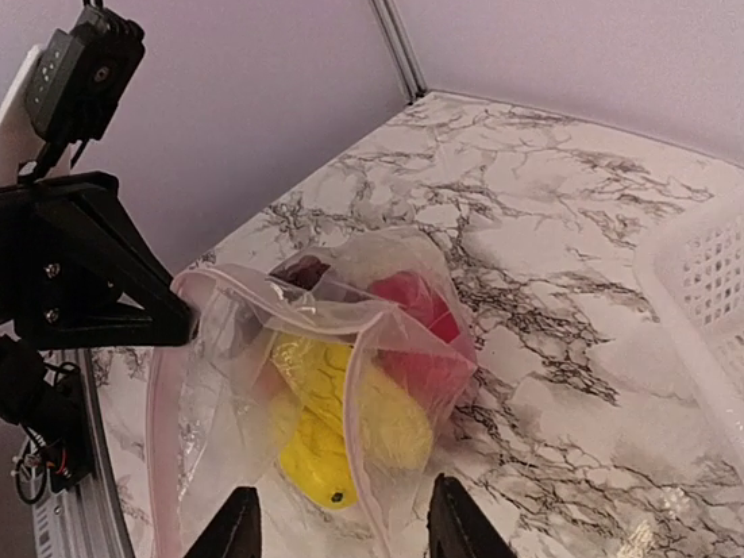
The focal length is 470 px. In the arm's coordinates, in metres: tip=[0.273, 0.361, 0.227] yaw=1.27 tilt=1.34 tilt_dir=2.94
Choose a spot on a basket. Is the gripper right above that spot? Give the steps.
Basket: pixel (706, 270)
Where the gripper would land: below the picture
Offset right in the picture ≈ 0.212 m
Offset up in the picture ≈ 0.148 m
Picture right, in the arm's axes = (cos(yaw), sin(yaw)) = (cos(1.27), sin(1.27)) = (0.296, 0.955)
Picture up, in the arm's axes = (-sin(yaw), cos(yaw)) = (-0.955, 0.296)
Move = offset right · picture right + offset up · picture up = 0.212 · (0.296, 0.955) + 0.148 · (-0.955, 0.296) = (-0.079, 0.246) m
New position = tip + move = (0.273, 0.361) + (-0.079, 0.246) = (0.194, 0.607) m
Length of the move = √((-0.079)² + 0.246²) = 0.258 m
Lined up (within 0.02 m)? 0.258 ≥ 0.02, so no
